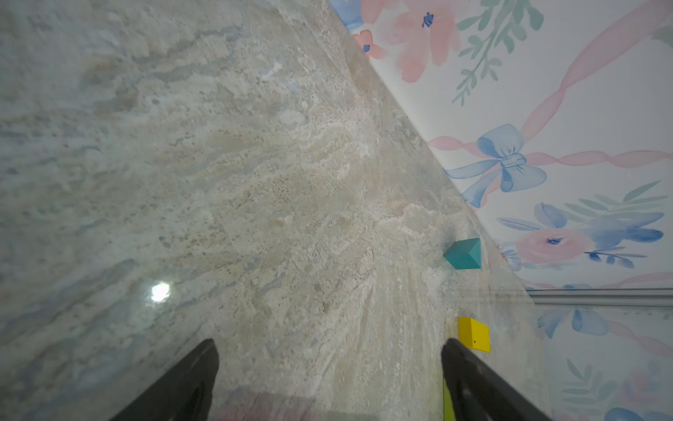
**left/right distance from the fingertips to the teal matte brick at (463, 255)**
right: 0.160 m

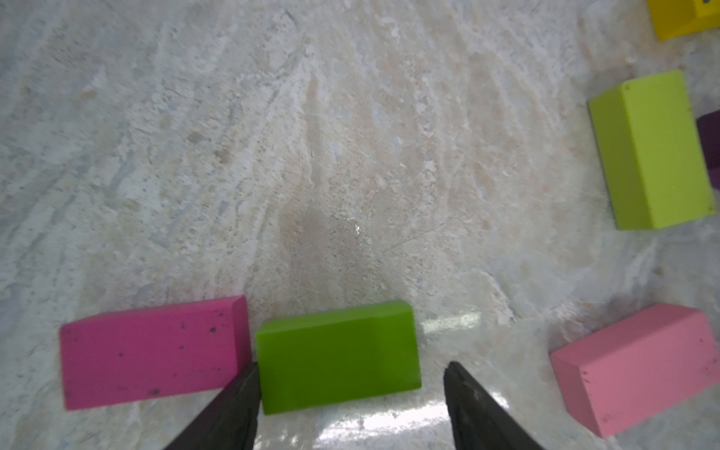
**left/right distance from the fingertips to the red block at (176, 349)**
left: 0.064 m

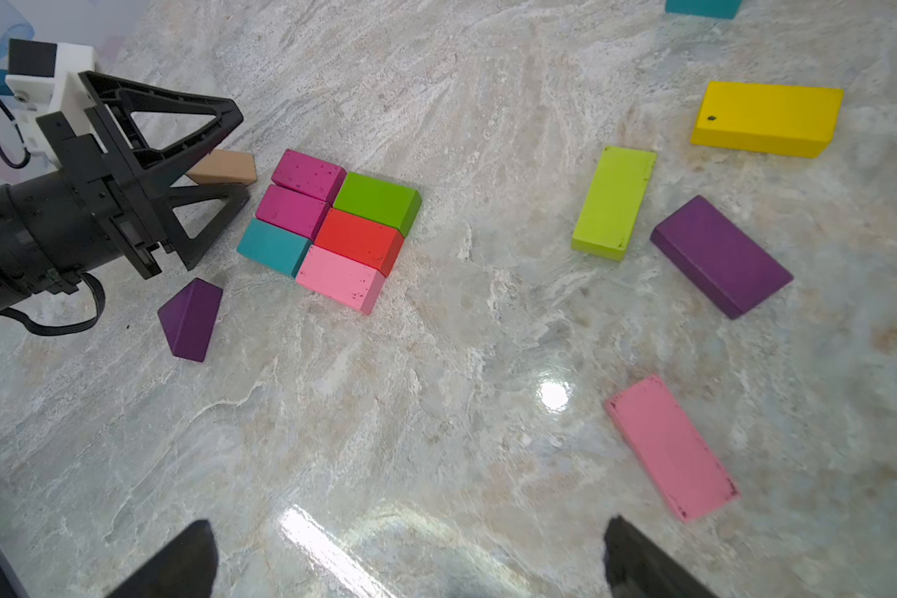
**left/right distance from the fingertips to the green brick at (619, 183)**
right: 0.118 m

